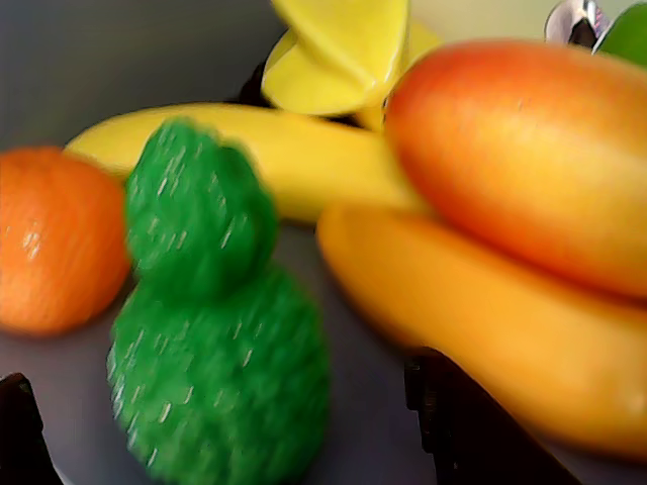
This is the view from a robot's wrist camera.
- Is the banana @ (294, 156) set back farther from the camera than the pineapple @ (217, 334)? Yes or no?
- Yes.
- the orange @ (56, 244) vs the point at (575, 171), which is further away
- the orange @ (56, 244)
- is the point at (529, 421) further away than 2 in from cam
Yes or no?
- Yes.
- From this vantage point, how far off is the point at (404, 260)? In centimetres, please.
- 15.4 cm.
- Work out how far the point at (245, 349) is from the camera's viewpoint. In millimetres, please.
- 102 mm.
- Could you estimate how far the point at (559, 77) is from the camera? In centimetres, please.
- Approximately 13.8 cm.
